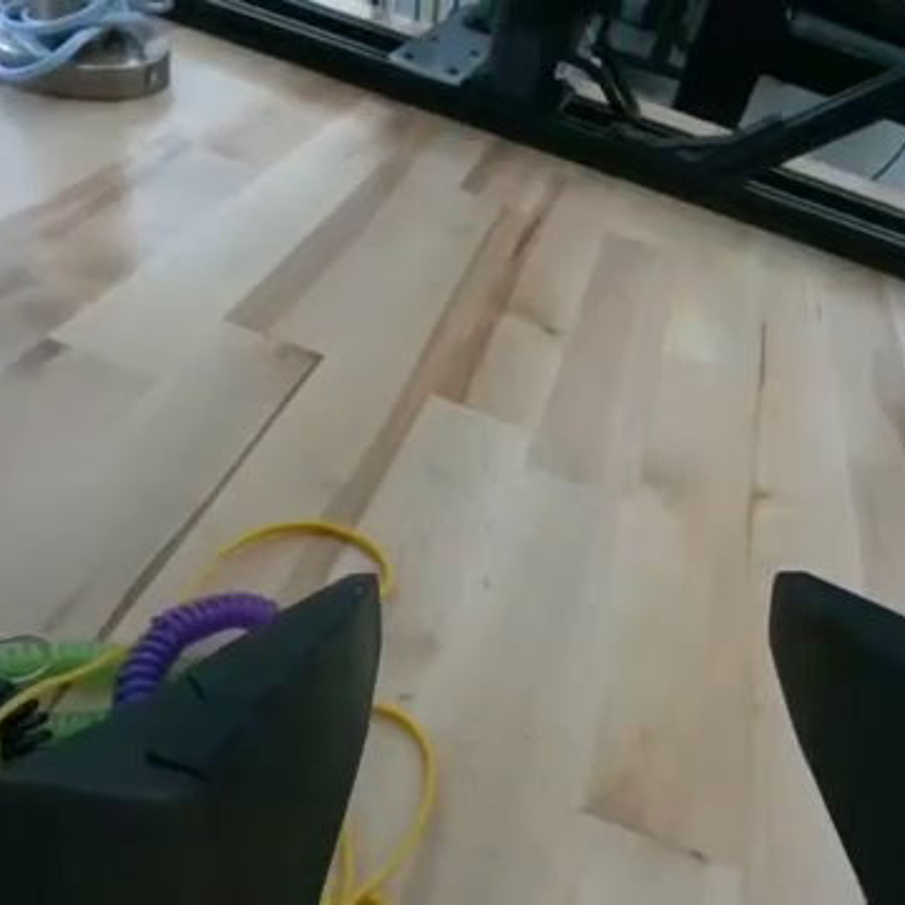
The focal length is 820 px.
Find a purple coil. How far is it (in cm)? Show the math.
Pixel: (217, 614)
Edge pixels: (119, 675), (255, 594)
Apparent size = √((255 − 119)² + (675 − 594)²) = 158 px
Actual size ≈ 3.8 cm
Depth = focal length × actual size / apparent size = 820 × 3.8 / 158 = 19.7 cm
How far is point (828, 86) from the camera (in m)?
0.787
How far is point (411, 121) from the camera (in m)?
0.508
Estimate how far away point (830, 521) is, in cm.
32.2
